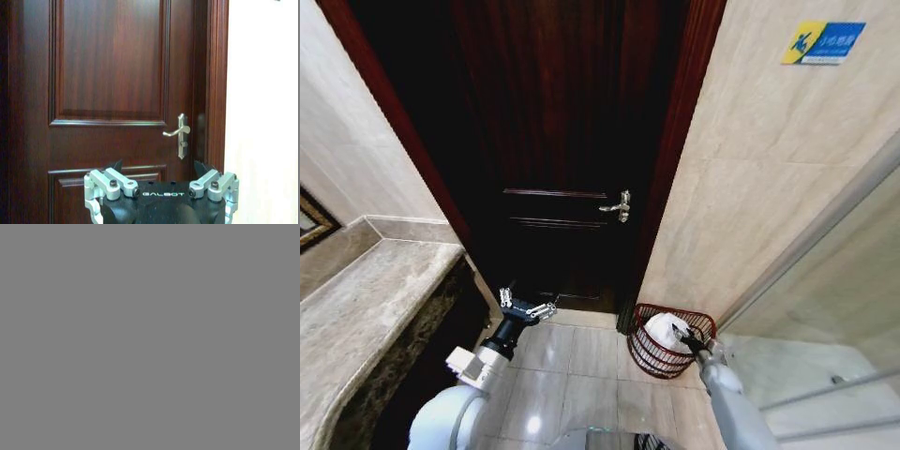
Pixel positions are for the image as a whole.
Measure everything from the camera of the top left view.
Is it more than 40 cm from the camera to the door near column 109, row 70? Return a boolean. -> true
What's the depth of the spot at pixel column 16, row 94 in this frame? In centimeters, please. -> 51.2
The spot at pixel column 287, row 136 is how far from the camera? In centimeters, please. -> 66.2
Please give distance of the door near column 109, row 70 from the spot at pixel column 177, row 124. In centimeters, please. -> 32.0
How much distance separates the camera from the spot at pixel column 176, row 114? In centimeters, please. -> 64.7
How far off is the spot at pixel column 177, row 124 from whoever took this picture? In centimeters, please. -> 64.8
What depth does the camera see the spot at pixel column 89, row 60 at? In centimeters, please. -> 56.8
Looking at this photo, what's the depth of the spot at pixel column 35, row 17? In centimeters, please. -> 52.3
